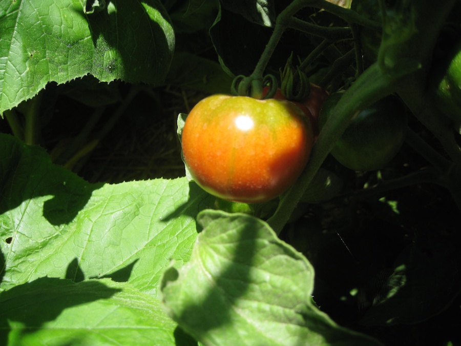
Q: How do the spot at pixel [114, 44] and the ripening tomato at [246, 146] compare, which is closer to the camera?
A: the ripening tomato at [246, 146]
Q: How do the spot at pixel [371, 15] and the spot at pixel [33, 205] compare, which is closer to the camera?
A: the spot at pixel [371, 15]
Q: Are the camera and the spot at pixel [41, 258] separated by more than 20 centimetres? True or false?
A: true
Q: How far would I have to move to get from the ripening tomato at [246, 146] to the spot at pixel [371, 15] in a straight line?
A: 10.4 centimetres
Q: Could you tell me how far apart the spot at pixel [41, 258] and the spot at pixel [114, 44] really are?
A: 15.8 centimetres
